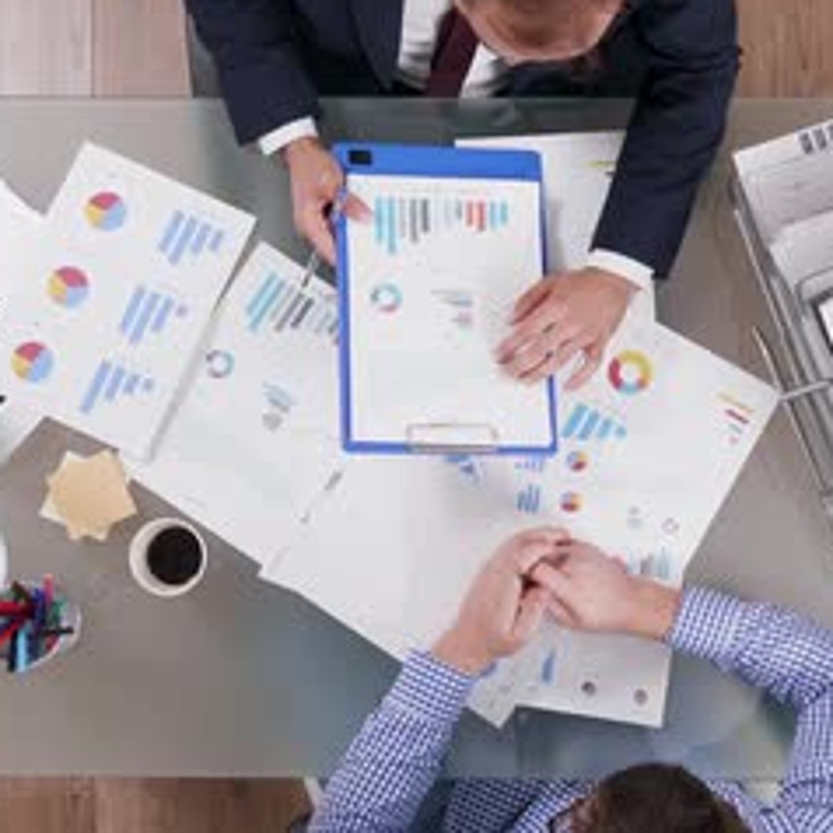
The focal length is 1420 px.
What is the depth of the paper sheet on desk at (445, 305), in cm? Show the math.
Endpoints: (445, 176), (445, 454)
Actual size ~ 26.1 cm
Apparent size = 454 - 176 = 278 px
Distance = focal length * actual size / apparent size = 1420 * 26.1 / 278 = 133.3 cm
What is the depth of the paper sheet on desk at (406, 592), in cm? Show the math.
Endpoints: (276, 554), (515, 708)
Actual size ~ 27.6 cm
Apparent size = sqrt((515 - 276)**2 + (708 - 554)**2) = 284 px
Distance = focal length * actual size / apparent size = 1420 * 27.6 / 284 = 138.0 cm
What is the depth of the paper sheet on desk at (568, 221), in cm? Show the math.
Endpoints: (456, 142), (656, 314)
Actual size ~ 26.7 cm
Apparent size = sqrt((656 - 456)**2 + (314 - 142)**2) = 264 px
Distance = focal length * actual size / apparent size = 1420 * 26.7 / 264 = 143.6 cm
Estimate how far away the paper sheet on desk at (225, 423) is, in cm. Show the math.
Endpoints: (332, 287), (200, 526)
Actual size ~ 26.7 cm
Apparent size = sqrt((332 - 200)**2 + (526 - 287)**2) = 273 px
Distance = focal length * actual size / apparent size = 1420 * 26.7 / 273 = 138.9 cm
